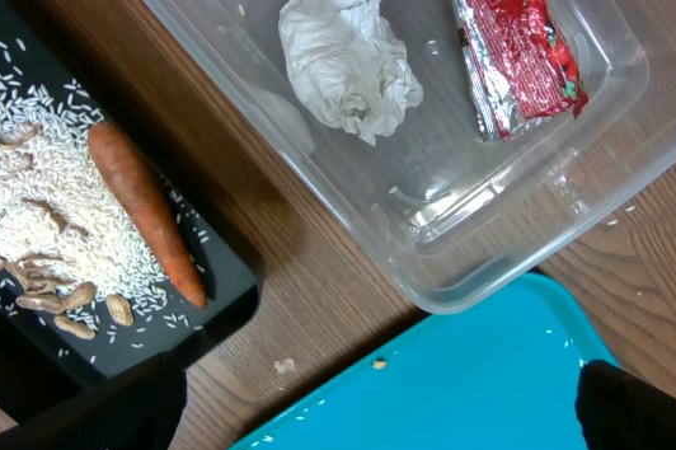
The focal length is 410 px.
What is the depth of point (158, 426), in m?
0.085
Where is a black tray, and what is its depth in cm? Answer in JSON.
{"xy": [38, 369], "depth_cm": 28.4}
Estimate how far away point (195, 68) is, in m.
0.250
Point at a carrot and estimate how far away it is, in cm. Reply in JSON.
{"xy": [117, 156], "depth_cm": 23.2}
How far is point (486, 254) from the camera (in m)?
0.284
